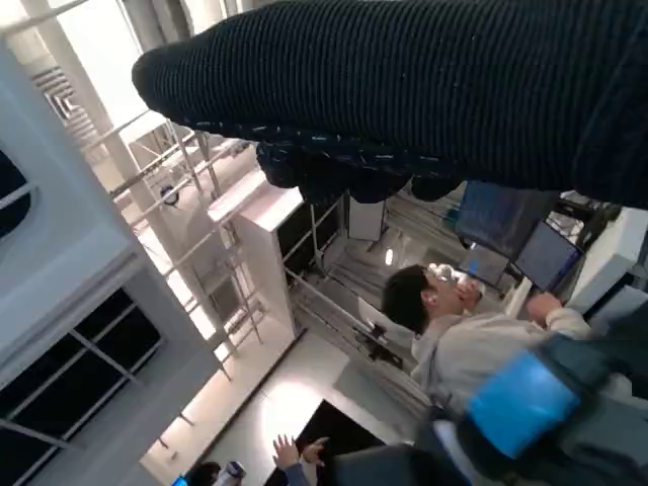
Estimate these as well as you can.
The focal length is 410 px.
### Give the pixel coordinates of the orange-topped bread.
Not in this picture

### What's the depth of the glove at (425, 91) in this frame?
Approx. 2.5 in

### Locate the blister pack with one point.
Not in view

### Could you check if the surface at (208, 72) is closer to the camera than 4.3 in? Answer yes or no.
Yes

